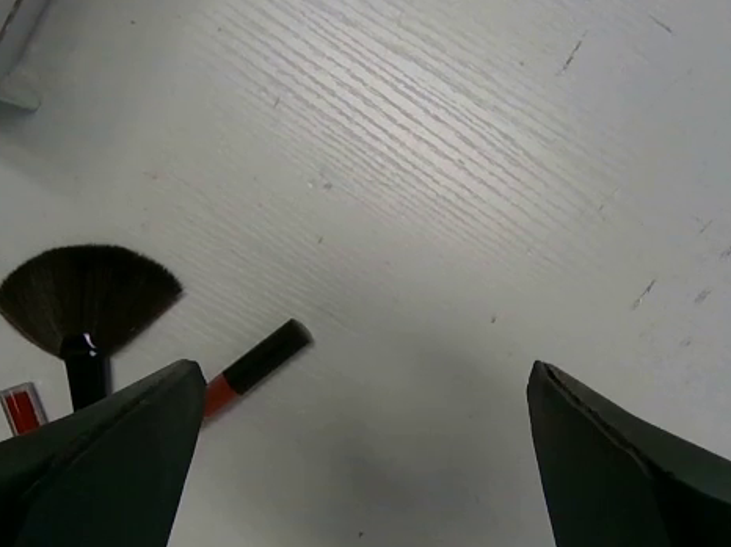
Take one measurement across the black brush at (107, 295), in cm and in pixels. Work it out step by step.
Real span ≈ 6.4 cm
Endpoints: (41, 347), (152, 261)
Apparent span = sqrt((152 - 41)^2 + (347 - 261)^2) = 140 px
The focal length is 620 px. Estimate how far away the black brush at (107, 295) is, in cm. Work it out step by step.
Depth = focal length * real span / apparent span = 620 * 6.4 / 140 = 28.3 cm
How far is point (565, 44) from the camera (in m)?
0.252
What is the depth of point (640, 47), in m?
0.252
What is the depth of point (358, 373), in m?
0.271
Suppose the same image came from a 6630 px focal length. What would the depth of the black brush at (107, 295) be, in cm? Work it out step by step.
Depth = focal length * real span / apparent span = 6630 * 6.4 / 140 = 303.1 cm
